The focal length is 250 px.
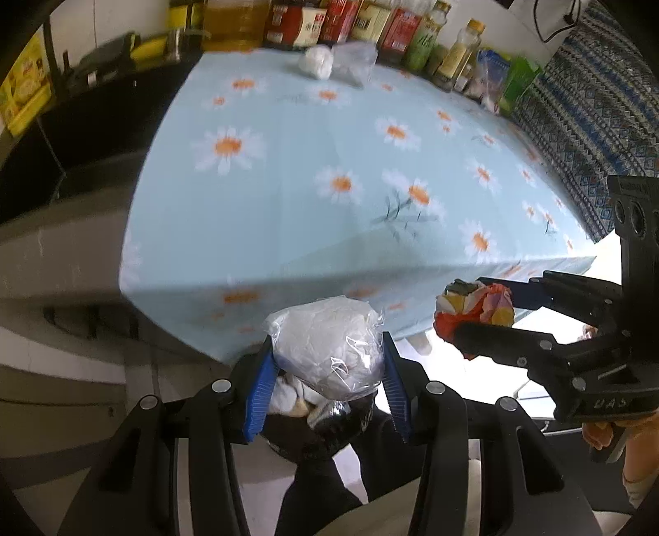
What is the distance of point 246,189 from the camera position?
171mm

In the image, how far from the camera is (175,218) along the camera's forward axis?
0.15 metres

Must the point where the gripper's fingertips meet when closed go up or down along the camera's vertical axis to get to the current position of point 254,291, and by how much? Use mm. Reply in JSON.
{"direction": "up", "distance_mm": 24}

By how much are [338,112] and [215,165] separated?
0.511 feet

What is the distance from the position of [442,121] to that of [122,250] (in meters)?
0.42

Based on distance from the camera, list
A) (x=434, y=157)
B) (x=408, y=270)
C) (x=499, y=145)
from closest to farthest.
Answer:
1. (x=408, y=270)
2. (x=434, y=157)
3. (x=499, y=145)

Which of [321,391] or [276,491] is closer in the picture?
[321,391]

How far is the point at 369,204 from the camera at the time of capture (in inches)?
7.64

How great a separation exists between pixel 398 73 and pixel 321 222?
440mm

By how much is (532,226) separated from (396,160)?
22.5cm

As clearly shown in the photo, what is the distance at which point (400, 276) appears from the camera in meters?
0.19

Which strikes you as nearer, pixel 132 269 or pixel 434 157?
pixel 132 269

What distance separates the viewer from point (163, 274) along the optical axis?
5.22 inches

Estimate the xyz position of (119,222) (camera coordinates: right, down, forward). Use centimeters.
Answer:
(-15.5, -3.9, 13.5)

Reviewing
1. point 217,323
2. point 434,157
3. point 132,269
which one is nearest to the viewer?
point 132,269

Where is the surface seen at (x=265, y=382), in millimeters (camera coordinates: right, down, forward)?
(-25, 40, 89)

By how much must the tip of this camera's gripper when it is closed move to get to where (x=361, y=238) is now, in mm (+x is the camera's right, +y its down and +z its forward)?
(22, -61, 48)

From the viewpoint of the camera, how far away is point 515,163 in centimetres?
34.8

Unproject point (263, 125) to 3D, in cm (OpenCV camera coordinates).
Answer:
(-6.4, -14.2, 20.5)

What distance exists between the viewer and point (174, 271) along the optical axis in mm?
135

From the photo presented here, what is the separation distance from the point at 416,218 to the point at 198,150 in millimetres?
195

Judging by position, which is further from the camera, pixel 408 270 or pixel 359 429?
pixel 359 429

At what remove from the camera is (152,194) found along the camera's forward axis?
0.487 ft

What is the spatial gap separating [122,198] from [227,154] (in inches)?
3.74

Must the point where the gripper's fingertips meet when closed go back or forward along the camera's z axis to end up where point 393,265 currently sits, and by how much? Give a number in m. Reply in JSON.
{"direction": "forward", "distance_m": 0.047}

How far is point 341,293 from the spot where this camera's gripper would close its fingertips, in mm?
78

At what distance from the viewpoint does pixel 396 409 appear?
8.1 centimetres
